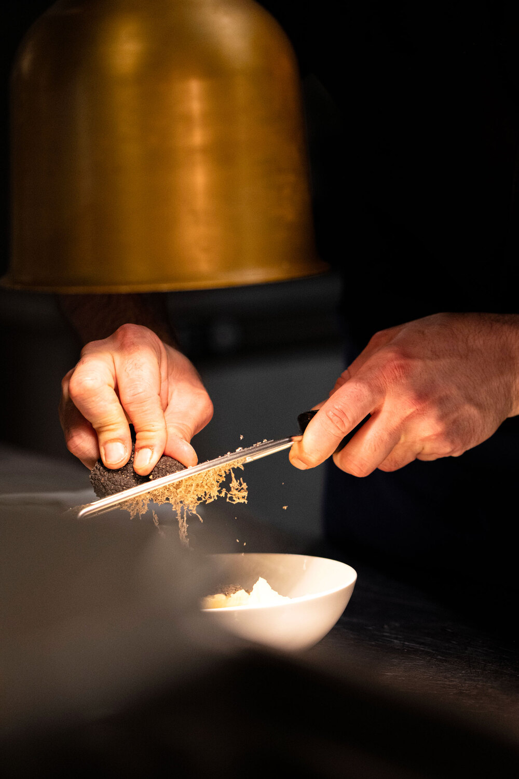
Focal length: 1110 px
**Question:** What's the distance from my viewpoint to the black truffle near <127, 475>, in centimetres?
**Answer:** Roughly 86.8 cm from the viewpoint.

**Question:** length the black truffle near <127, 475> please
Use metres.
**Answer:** It comes to about 0.075 m.

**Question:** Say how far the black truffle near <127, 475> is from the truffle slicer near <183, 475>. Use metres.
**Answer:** Close to 0.070 m.

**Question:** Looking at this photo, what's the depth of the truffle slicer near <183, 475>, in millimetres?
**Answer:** It's 817 mm away.

